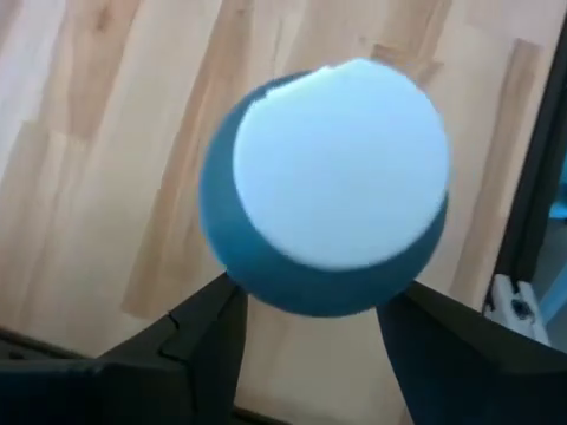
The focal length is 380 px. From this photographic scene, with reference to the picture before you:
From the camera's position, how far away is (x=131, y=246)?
207mm

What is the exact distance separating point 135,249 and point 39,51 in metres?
0.12

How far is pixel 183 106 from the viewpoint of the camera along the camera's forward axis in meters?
0.21

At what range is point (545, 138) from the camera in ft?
0.69

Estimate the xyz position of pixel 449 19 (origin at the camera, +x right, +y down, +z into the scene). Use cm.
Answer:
(9.3, -10.8, 21.5)

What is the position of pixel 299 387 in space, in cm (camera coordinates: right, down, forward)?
(0.8, 9.4, 20.4)

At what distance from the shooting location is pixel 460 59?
21.4 cm

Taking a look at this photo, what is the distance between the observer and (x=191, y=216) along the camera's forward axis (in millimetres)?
208

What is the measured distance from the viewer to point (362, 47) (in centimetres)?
21.4

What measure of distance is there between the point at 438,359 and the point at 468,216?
0.16 meters

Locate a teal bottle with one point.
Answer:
(327,201)

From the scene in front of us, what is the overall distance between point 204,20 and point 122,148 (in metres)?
0.09

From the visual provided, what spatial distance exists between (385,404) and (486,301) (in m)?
0.08

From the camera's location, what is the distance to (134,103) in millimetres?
211

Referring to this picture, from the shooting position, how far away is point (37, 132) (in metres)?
0.21
